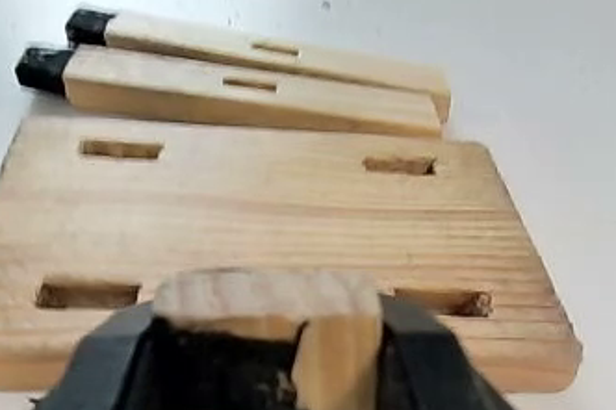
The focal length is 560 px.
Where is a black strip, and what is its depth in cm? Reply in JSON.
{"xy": [39, 69], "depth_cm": 31.1}
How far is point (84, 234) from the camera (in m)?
0.225
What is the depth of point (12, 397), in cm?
20.1
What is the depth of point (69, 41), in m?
0.345
